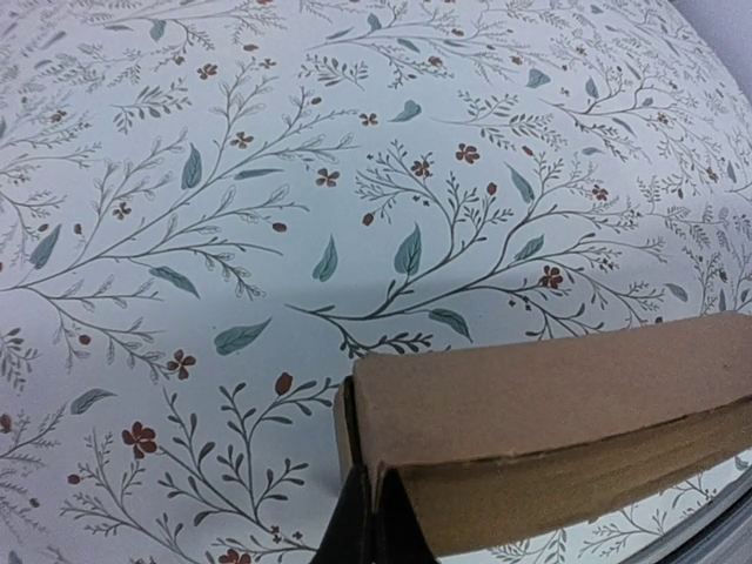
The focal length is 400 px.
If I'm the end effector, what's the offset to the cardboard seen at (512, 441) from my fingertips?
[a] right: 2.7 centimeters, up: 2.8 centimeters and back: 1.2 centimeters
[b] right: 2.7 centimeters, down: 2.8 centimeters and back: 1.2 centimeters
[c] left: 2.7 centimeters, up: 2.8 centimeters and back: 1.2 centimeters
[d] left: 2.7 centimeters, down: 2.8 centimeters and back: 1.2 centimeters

[a]

